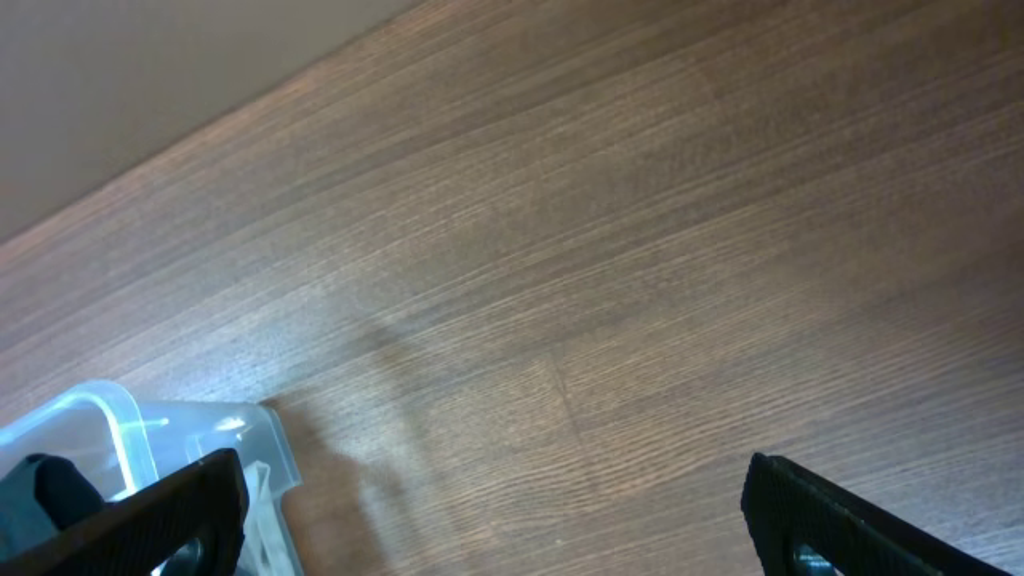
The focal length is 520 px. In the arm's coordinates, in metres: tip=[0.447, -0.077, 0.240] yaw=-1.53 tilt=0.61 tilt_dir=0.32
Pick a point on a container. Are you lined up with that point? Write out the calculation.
Container: pixel (125, 439)
Where the gripper would land if lowered vertically: (581, 397)
Offset right in the picture ~ -0.214 m
Offset up in the picture ~ -0.017 m
Picture right, in the arm's axes = (cos(yaw), sin(yaw)) = (cos(-1.53), sin(-1.53)) = (0.041, -0.999)
Picture up, in the arm's axes = (-sin(yaw), cos(yaw)) = (0.999, 0.041)
Move = offset right * picture right + offset up * picture up = -0.214 * (0.041, -0.999) + (-0.017) * (0.999, 0.041) = (-0.026, 0.213) m
Target = tip + move = (0.447, -0.077) + (-0.026, 0.213) = (0.421, 0.136) m
Length of the move = sqrt((-0.026)**2 + 0.213**2) = 0.215 m
Lined up (within 0.02 m)? 0.215 >= 0.02, so no
